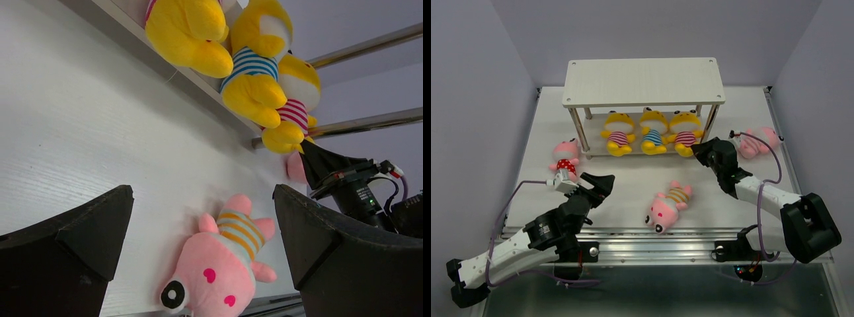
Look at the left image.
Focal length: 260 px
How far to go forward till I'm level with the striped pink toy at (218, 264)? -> Around 16 millimeters forward.
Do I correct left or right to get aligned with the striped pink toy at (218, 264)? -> Confirmed: right.
